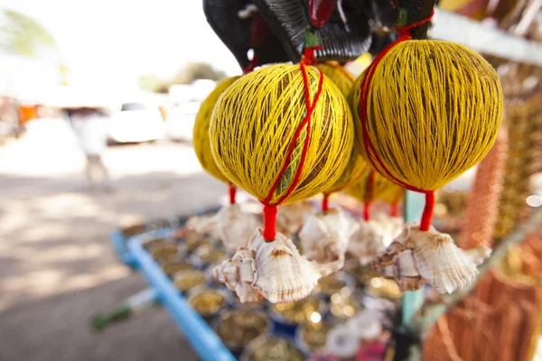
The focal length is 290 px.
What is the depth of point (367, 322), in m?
1.151
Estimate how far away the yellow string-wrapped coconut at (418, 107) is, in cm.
22.2
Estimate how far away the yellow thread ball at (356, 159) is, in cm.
31.0
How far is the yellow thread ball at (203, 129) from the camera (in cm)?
33.1
